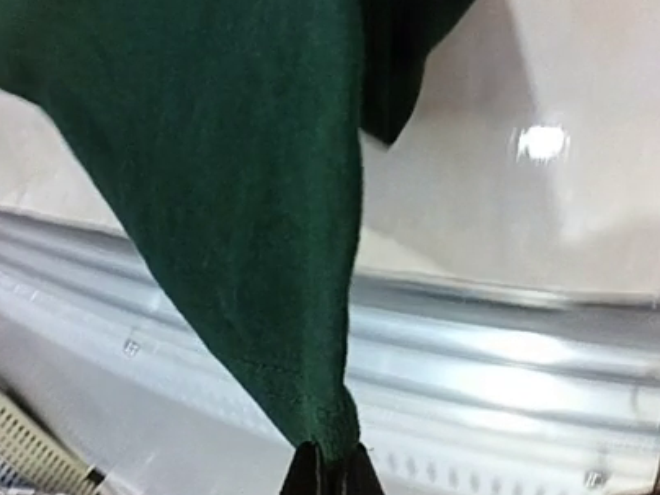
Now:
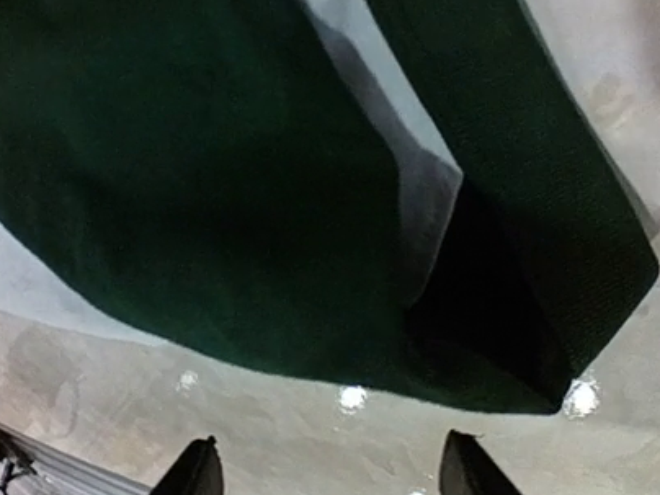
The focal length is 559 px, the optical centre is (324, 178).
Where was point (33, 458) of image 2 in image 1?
out of view
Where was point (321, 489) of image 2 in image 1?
hidden
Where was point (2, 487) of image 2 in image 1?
out of view
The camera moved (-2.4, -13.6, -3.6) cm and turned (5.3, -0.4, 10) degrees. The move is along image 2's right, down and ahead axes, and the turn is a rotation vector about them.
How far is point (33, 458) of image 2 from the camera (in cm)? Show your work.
Same point in image 1: out of view, so can't triangulate
Depth by eye ≈ 49.7 cm
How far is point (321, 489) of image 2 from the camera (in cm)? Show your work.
Same point in image 1: hidden, so can't triangulate
Depth by eye ≈ 22.2 cm
